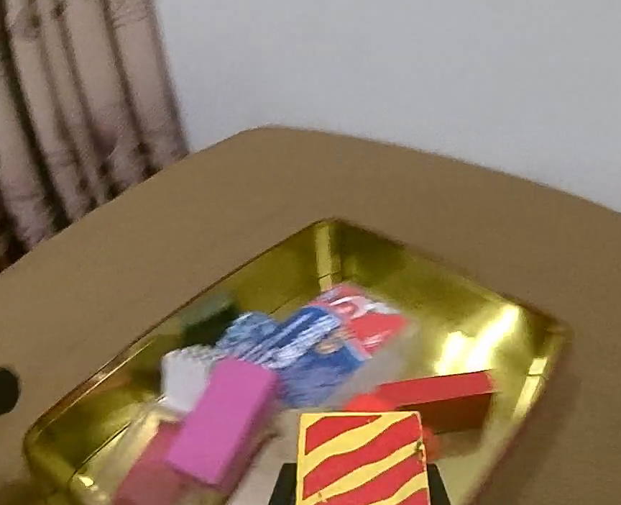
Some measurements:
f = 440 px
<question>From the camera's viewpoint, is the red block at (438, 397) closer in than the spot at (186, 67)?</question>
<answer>Yes.</answer>
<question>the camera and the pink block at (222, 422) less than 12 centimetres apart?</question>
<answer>No.</answer>
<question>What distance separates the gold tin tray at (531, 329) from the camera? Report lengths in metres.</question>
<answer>Approximately 0.216 metres.</answer>
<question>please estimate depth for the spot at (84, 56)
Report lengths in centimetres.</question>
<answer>Approximately 75.1 centimetres.</answer>
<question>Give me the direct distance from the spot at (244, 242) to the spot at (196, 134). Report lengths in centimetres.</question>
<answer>Approximately 60.7 centimetres.</answer>
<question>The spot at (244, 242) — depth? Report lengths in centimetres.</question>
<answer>Approximately 40.3 centimetres.</answer>
